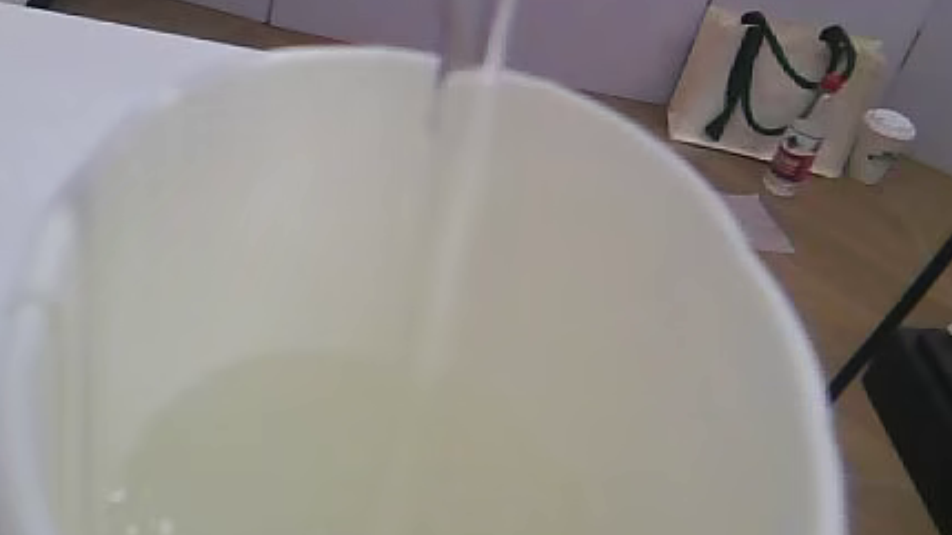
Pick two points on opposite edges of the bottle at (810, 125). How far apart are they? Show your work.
Real size ≈ 23.9 cm
Opposite edges: (777, 193), (837, 74)
Apparent size = √((837 − 777)² + (193 − 74)²) = 133 px
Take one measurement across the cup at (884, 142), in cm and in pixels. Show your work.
Real size ≈ 13.8 cm
Opposite edges: (872, 183), (894, 111)
Apparent size = √((894 − 872)² + (183 − 111)²) = 75 px
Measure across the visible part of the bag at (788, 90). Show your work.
Real size ≈ 33.1 cm
Opposite edges: (687, 66), (866, 109)
Apparent size = √((866 − 687)² + (109 − 66)²) = 184 px
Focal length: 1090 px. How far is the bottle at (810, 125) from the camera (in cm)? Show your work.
Depth = focal length × real size / apparent size = 1090 × 23.9 / 133 = 195.9 cm
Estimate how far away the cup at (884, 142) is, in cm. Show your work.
Depth = focal length × real size / apparent size = 1090 × 13.8 / 75 = 200.6 cm
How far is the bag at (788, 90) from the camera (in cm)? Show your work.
Depth = focal length × real size / apparent size = 1090 × 33.1 / 184 = 196.1 cm
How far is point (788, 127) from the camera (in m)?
2.043
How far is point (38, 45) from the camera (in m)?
0.455
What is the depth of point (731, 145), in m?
2.080
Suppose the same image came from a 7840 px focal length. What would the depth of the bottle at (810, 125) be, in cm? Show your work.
Depth = focal length × real size / apparent size = 7840 × 23.9 / 133 = 1408.8 cm
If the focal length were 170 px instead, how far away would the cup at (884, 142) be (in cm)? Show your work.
Depth = focal length × real size / apparent size = 170 × 13.8 / 75 = 31.3 cm
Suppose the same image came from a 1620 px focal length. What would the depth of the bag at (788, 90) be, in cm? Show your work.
Depth = focal length × real size / apparent size = 1620 × 33.1 / 184 = 291.4 cm
